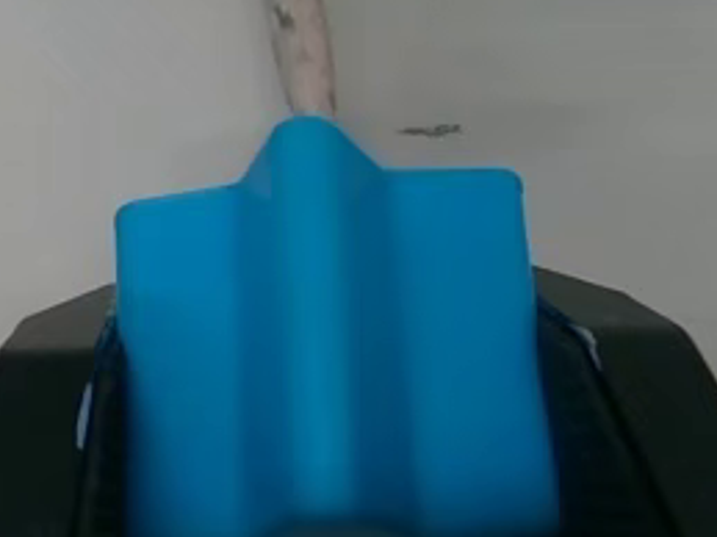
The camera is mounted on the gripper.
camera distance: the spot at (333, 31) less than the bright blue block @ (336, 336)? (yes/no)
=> No
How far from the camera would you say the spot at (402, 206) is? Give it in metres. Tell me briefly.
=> The z-distance from the camera to the spot at (402, 206) is 0.082 metres.
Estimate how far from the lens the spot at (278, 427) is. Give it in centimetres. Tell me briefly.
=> Relative to the camera, the spot at (278, 427) sits at a depth of 7.2 centimetres.
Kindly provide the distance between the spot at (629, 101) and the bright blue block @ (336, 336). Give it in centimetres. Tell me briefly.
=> Going straight from the spot at (629, 101) to the bright blue block @ (336, 336) covers 5.5 centimetres.
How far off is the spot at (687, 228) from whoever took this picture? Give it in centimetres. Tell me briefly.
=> Seen from the camera, the spot at (687, 228) lies at a depth of 10.8 centimetres.
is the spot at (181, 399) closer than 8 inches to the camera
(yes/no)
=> Yes
